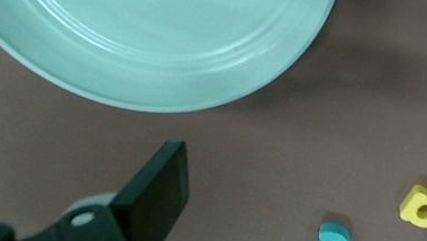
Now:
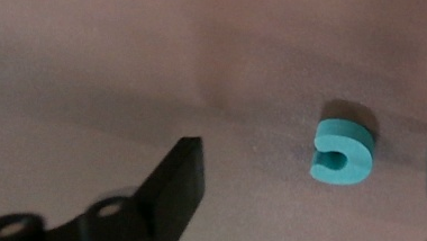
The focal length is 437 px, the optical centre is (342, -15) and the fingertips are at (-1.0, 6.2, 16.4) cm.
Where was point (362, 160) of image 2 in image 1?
out of view
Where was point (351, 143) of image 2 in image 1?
[338, 237]
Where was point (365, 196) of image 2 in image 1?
out of view
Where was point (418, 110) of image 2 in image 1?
[373, 218]
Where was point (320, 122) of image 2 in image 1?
[321, 224]
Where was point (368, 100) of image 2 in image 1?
[347, 213]
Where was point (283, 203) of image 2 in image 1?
out of view
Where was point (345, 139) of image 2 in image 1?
[335, 234]
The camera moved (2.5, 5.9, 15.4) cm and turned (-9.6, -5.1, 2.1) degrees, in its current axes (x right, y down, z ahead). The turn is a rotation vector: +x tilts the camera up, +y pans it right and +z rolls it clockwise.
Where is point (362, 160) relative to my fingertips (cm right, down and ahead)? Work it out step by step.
Match in image 1: out of view, so can't triangulate
Depth ≈ 14.9 cm
Right of the camera = (x - centre x) * depth / focal length = (362 - 342) * 14.9 / 437 = 0.7 cm
Down from the camera = (y - centre y) * depth / focal length = (160 - (-15)) * 14.9 / 437 = 6.0 cm
From the fingertips = (right, down, depth) - fingertips = (0.7, 6.0, 14.9) - (-1.0, 6.2, 16.4) = (1.7, -0.2, -1.5) cm
Is that point where the fingertips would close? yes
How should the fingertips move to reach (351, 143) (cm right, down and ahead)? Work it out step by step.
Match in image 1: (338, 237)
Lens distortion: small
Without the rotation = (338, 237) rotated by (9.6, 5.1, -2.1) degrees = (383, 147)
Disparity in x = 383 - 351 = 32 px
Pixels from centre = 383 - 342 = 41 px
Depth = (focal length * move right - pixels from centre * move ahead) / disparity = (437 * 2.5 - 41 * 15.4) / 32 = (1092.5 - 631.4) / 32 = 461.1 / 32 = 14.4 cm
Right of the camera = (x - centre x) * depth / focal length = (351 - 342) * 14.4 / 437 = 0.3 cm
Down from the camera = (y - centre y) * depth / focal length = (143 - (-15)) * 14.4 / 437 = 5.2 cm
From the fingertips = (right, down, depth) - fingertips = (0.3, 5.2, 14.4) - (-1.0, 6.2, 16.4) = (1.3, -1.0, -2.0) cm
Is that point where the fingertips would close? maybe
